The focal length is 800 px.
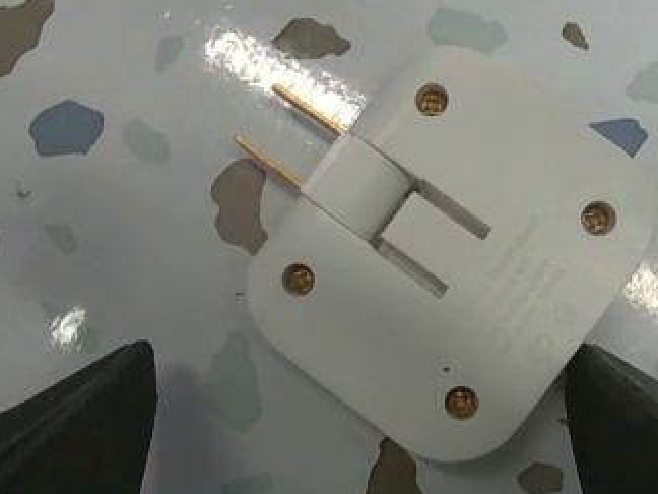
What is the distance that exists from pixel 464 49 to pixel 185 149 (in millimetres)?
59

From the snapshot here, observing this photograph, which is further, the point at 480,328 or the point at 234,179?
the point at 234,179

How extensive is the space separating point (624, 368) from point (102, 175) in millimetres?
108

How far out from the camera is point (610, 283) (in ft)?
0.44

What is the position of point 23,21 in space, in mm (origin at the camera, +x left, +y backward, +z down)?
(64, -172, -47)

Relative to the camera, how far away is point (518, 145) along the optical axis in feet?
0.46

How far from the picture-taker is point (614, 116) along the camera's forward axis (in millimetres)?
153

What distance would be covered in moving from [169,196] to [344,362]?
5.2 centimetres

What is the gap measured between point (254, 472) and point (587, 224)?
0.08 m

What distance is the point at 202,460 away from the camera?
15.8 centimetres

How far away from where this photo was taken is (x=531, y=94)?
5.63 inches

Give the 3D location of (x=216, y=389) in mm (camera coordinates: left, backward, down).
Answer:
(22, -159, 28)

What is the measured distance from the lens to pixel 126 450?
13.2 cm

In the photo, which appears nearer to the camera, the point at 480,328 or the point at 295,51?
the point at 480,328

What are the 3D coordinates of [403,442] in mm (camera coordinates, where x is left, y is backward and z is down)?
(-13, -140, 34)

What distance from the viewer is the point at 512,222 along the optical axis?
0.455 ft

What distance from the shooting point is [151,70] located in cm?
16.7

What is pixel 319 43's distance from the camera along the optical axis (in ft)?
0.53

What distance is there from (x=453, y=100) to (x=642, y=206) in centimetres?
3.8

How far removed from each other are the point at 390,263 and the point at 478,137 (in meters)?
0.03
